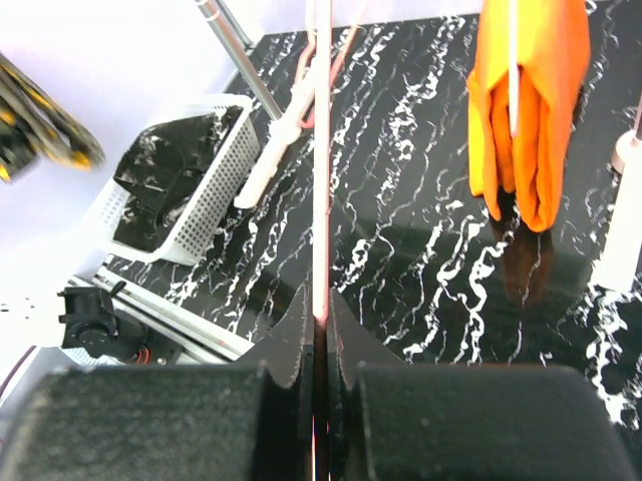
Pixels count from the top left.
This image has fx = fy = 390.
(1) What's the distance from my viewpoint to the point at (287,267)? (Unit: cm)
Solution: The camera is 62.0 centimeters from the point at (287,267).
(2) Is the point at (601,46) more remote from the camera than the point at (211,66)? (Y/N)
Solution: N
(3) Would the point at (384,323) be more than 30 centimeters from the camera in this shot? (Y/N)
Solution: Y
